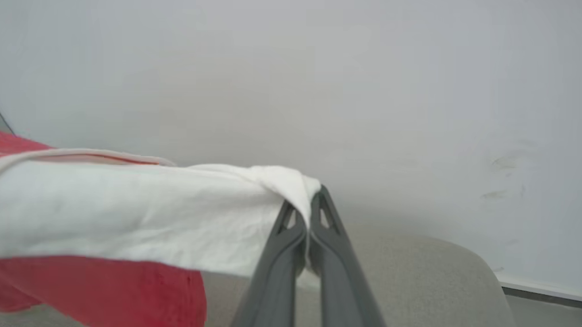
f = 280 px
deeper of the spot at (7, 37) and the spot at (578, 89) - the spot at (7, 37)
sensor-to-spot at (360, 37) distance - 0.486 m
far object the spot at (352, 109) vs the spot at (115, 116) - the spot at (115, 116)
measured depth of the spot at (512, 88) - 0.466 m
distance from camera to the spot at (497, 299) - 0.436 m
